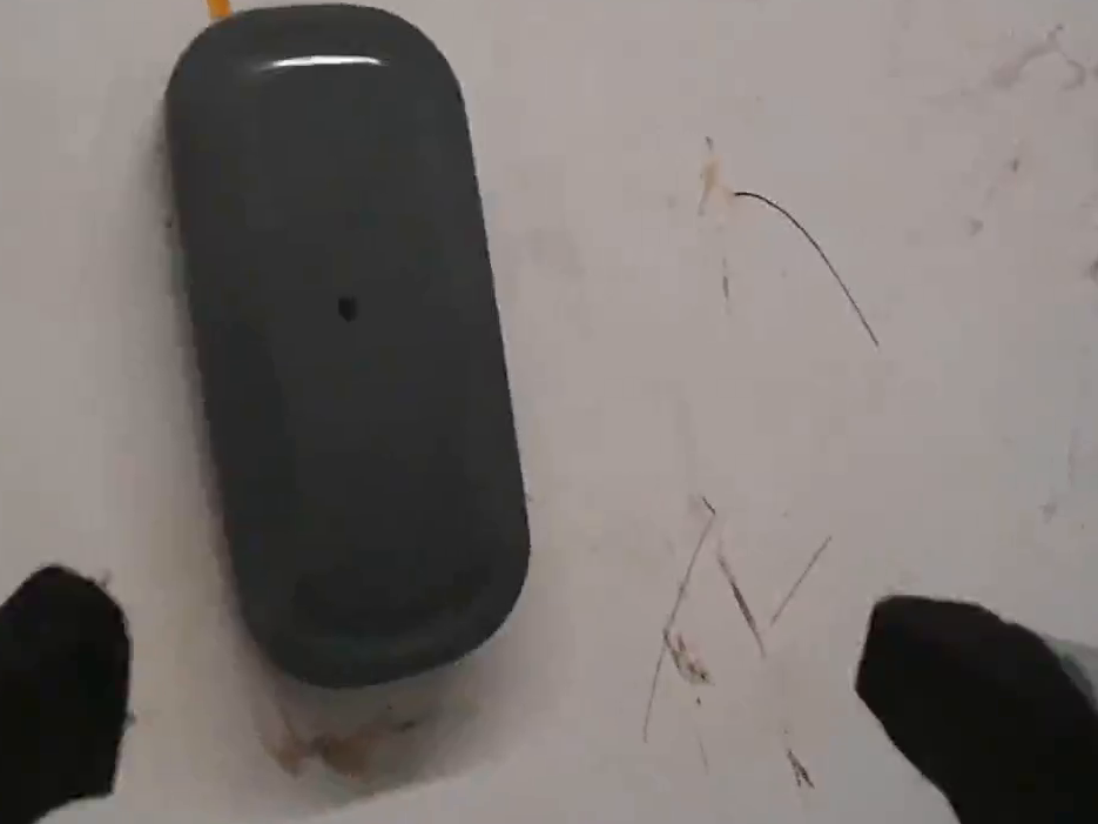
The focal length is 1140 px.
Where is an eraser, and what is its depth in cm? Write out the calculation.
Position in the image: (347, 339)
Opposite edges: (290, 5), (398, 686)
Span in the image = sqrt((398 - 290)^2 + (686 - 5)^2) = 690 px
Actual span ≈ 12.6 cm
Distance from the camera = focal length * actual span / span in the image = 1140 * 12.6 / 690 = 20.8 cm
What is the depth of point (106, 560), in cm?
20.6
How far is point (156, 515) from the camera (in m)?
0.211
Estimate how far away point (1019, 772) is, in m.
0.083
